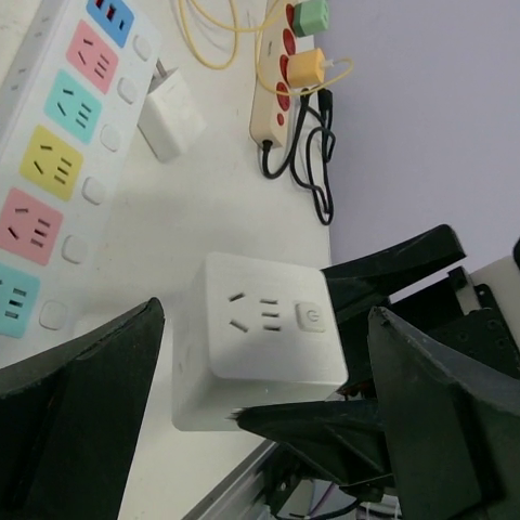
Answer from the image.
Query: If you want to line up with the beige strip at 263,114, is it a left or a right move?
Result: Left.
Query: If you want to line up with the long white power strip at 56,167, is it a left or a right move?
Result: Left.
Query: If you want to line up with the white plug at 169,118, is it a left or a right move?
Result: Left.
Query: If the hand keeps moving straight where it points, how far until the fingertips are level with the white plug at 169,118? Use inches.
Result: 8.9 inches.
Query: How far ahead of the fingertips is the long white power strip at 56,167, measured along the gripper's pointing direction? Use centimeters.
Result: 12.1 centimeters.
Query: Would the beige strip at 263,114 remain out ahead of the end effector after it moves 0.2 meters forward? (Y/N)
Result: Y.
